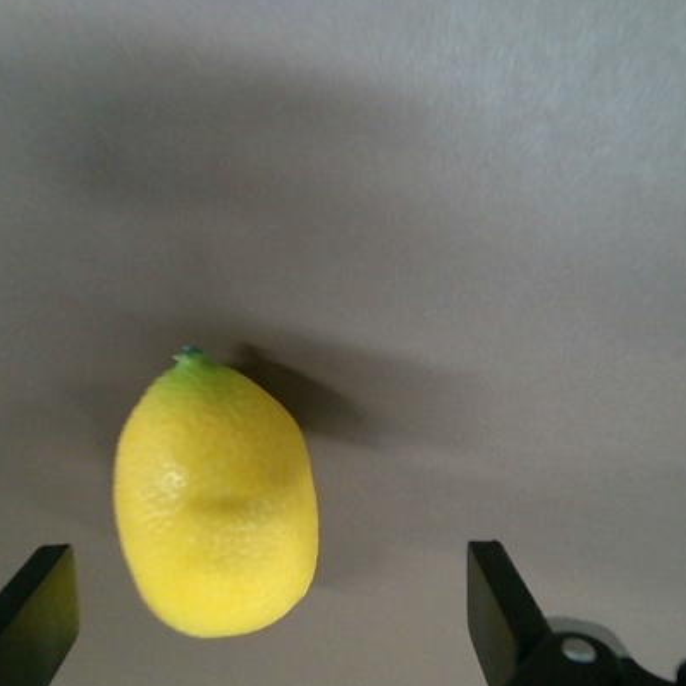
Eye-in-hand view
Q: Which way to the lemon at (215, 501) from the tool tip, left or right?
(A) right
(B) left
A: B
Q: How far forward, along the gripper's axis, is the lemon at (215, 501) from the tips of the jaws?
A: 0.014 m
